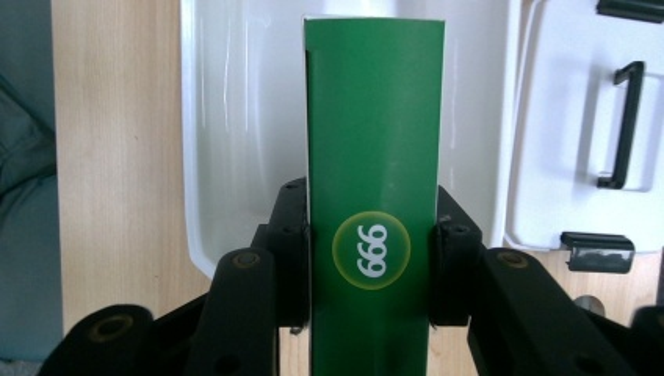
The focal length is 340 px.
Query: Point to the can, then give the depth in centimeters.
Result: I can't find the can in this picture.
Query: What distance is the point at [207, 82] from the camera at? Reply in plain English.
Result: Looks like 28.3cm.
